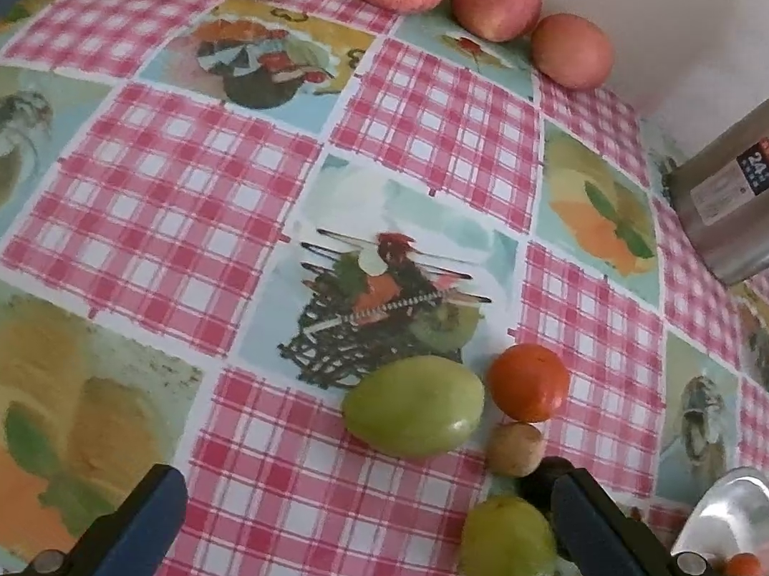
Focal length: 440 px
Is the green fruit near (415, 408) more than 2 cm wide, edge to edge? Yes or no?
yes
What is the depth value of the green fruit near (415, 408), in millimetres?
151
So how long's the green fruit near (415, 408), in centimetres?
5.3
